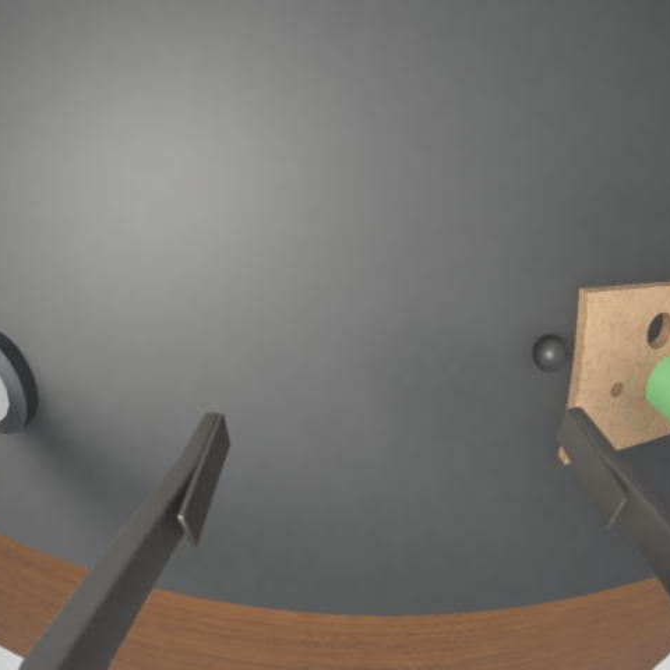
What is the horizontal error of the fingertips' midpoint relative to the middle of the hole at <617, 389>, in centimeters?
20 cm

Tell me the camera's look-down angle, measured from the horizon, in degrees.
70°

